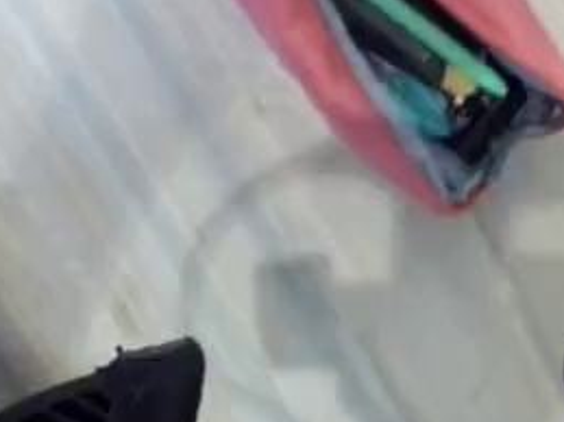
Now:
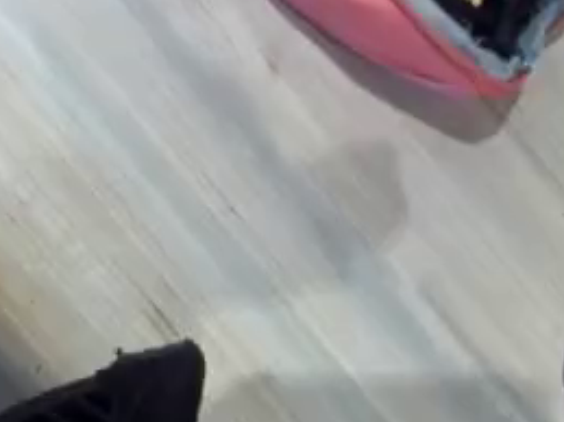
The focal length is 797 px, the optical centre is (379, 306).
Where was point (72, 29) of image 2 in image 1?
[75, 35]
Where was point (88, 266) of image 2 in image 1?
[65, 257]
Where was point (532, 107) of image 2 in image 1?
[501, 194]
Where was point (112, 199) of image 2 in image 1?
[93, 202]
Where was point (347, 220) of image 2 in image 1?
[303, 262]
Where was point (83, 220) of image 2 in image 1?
[66, 216]
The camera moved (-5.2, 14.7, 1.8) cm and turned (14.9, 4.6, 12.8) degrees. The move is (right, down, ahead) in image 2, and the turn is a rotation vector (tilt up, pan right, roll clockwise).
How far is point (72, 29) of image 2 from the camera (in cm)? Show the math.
Match in image 1: (75, 35)
Lens distortion: small
With the camera's turn undone = (75, 35) rotated by (-14.9, -4.6, -12.8) degrees = (-16, 324)
Shift in y = 324 - 29 = 295 px
Pixels from centre = 324 - 306 = 18 px
Depth = (focal length * move down - pixels from centre * move ahead) / shift = (797 * 14.7 - 18 * 1.8) / 295 = (11715.9 - 32.4) / 295 = 11683.5 / 295 = 39.6 cm
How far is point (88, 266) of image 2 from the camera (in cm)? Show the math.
Match in image 1: (65, 257)
Lens distortion: small
With the camera's turn undone = (65, 257) rotated by (-14.9, -4.6, -12.8) degrees = (-2, 551)
Shift in y = 551 - 266 = 285 px
Pixels from centre = 551 - 306 = 245 px
Depth = (focal length * move down - pixels from centre * move ahead) / shift = (797 * 14.7 - 245 * 1.8) / 285 = (11715.9 - 441) / 285 = 11274.9 / 285 = 39.6 cm
